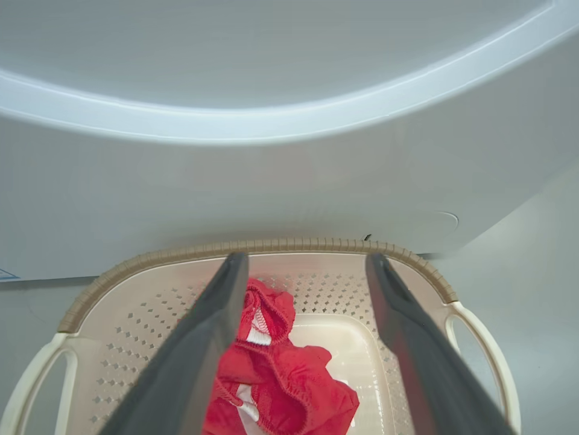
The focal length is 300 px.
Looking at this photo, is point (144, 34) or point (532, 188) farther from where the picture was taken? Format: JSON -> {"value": "point (532, 188)"}
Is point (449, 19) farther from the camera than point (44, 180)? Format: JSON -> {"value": false}
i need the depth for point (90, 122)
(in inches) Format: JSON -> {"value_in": 5.7}
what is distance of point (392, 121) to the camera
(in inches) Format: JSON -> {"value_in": 6.2}
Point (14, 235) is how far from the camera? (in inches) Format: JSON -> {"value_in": 8.5}
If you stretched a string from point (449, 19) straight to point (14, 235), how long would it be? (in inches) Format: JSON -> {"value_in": 11.8}
